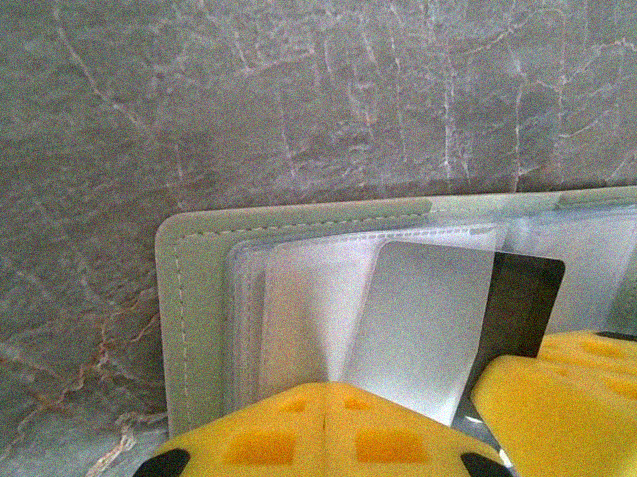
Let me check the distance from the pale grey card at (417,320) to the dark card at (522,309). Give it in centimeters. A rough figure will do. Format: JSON {"answer_cm": 3}
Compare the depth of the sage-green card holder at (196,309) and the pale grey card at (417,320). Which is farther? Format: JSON {"answer": "pale grey card"}
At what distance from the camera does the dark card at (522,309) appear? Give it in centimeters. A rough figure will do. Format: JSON {"answer_cm": 11}
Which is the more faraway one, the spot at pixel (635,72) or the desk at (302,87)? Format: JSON {"answer": "spot at pixel (635,72)"}
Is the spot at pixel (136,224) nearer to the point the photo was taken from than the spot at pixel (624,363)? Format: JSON {"answer": true}
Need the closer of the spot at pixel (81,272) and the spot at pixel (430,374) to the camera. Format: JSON {"answer": "spot at pixel (81,272)"}
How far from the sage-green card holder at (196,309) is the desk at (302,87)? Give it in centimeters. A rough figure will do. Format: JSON {"answer_cm": 4}
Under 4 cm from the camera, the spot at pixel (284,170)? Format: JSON {"answer": false}
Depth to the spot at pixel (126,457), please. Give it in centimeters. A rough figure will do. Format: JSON {"answer_cm": 9}
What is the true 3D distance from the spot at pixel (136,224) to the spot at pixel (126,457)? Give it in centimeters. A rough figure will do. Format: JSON {"answer_cm": 5}
